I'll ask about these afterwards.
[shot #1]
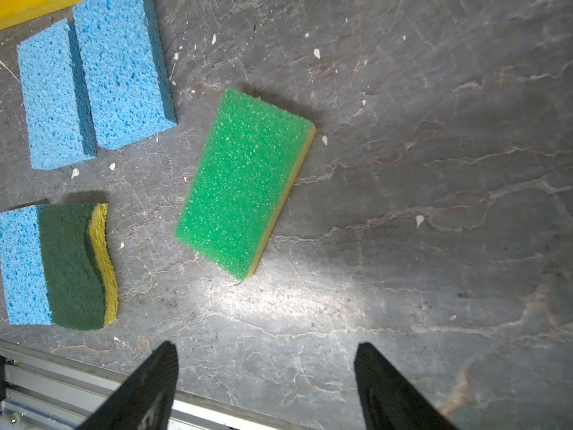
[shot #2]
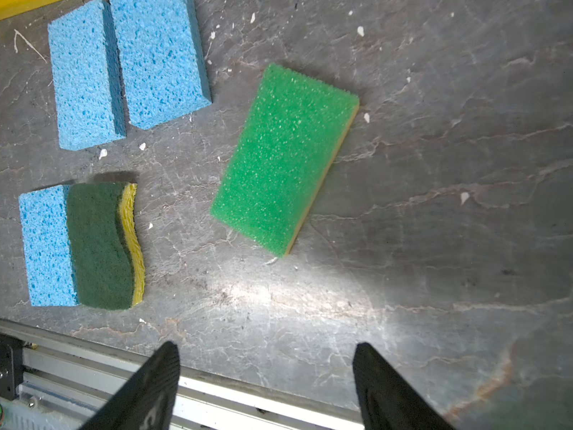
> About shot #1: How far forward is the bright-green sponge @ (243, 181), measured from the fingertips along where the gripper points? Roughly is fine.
0.10 meters
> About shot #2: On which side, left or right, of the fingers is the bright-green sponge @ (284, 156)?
right
